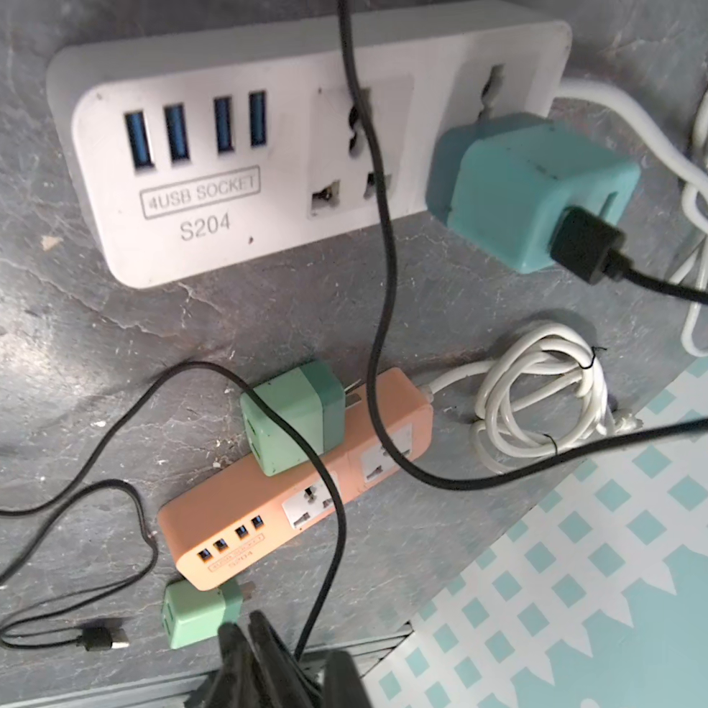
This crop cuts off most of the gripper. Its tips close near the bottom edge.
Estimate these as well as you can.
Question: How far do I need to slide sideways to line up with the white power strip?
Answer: 17mm to the left

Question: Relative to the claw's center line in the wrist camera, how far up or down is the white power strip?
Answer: 89mm up

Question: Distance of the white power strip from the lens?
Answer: 124mm

